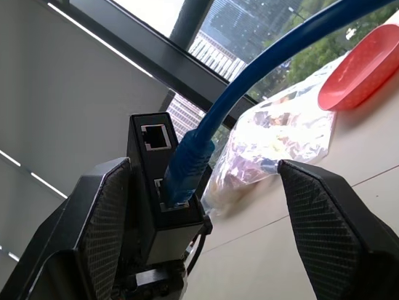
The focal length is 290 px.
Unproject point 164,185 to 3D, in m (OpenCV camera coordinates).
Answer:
(-0.012, 0.012, 0.098)

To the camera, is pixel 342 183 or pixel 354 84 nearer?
pixel 342 183

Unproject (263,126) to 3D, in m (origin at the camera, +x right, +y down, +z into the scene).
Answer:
(0.135, -0.050, 0.615)

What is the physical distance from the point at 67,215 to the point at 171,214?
0.142 ft

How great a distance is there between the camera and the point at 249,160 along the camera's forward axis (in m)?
0.575

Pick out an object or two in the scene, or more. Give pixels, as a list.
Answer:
- blue Ethernet cable (194, 156)

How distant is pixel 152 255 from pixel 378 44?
517mm

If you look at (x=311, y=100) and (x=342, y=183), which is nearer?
(x=342, y=183)

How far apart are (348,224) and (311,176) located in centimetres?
1.9

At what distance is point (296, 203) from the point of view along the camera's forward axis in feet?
0.294

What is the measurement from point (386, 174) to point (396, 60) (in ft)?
0.658

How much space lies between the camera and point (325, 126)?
0.473m

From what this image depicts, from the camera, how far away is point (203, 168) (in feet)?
0.285

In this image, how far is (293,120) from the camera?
21.62 inches

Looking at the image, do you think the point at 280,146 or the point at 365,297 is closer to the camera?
the point at 365,297

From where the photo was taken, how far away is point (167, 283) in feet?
0.518

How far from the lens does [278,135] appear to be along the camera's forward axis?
1.816 ft

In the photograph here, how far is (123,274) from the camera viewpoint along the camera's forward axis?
6.16 inches
